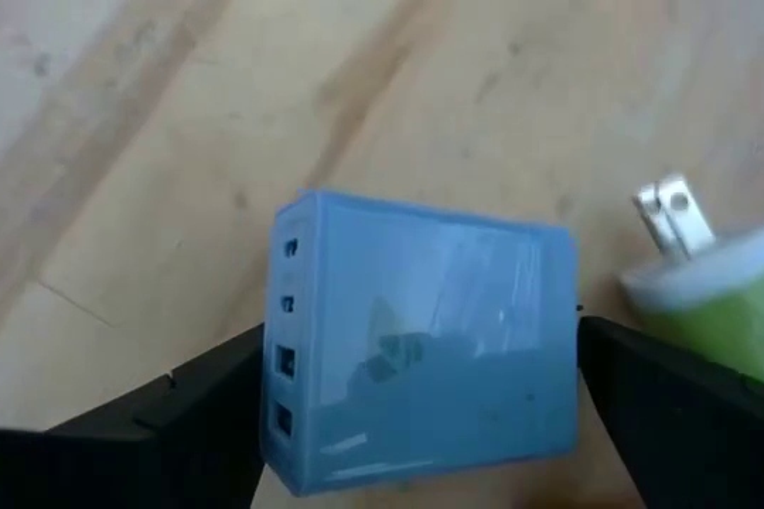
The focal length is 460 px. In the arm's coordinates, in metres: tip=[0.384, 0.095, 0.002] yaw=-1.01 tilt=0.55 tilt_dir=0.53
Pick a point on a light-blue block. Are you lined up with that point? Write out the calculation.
Light-blue block: pixel (420, 379)
Where the gripper would land: (433, 335)
Gap right in the picture ≈ -0.006 m
Gap up in the picture ≈ -0.008 m
Picture right, in the arm's axes = (cos(yaw), sin(yaw)) = (cos(-1.01), sin(-1.01)) = (0.532, -0.847)
Picture up, in the arm's axes = (-sin(yaw), cos(yaw)) = (0.847, 0.532)
Move = gap right * picture right + gap up * picture up = -0.006 * (0.532, -0.847) + (-0.008) * (0.847, 0.532) = (-0.010, 0.001) m
Target = tip + move = (0.384, 0.095) + (-0.010, 0.001) = (0.374, 0.096) m
Distance to move = sqrt((-0.010)^2 + 0.001^2) = 0.010 m
Lined up (within 0.02 m)? 0.010 < 0.02, so yes
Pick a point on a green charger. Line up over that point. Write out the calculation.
Green charger: pixel (729, 301)
Where the gripper would land: (433, 335)
Gap right in the picture ≈ 0.052 m
Gap up in the picture ≈ 0.005 m
Picture right, in the arm's axes = (cos(yaw), sin(yaw)) = (cos(-1.01), sin(-1.01)) = (0.532, -0.847)
Picture up, in the arm's axes = (-sin(yaw), cos(yaw)) = (0.847, 0.532)
Move = gap right * picture right + gap up * picture up = 0.052 * (0.532, -0.847) + 0.005 * (0.847, 0.532) = (0.032, -0.041) m
Target = tip + move = (0.384, 0.095) + (0.032, -0.041) = (0.416, 0.054) m
Distance to move = sqrt(0.032^2 + (-0.041)^2) = 0.052 m
Lined up to begin with (within 0.02 m)? 0.052 >= 0.02, so no
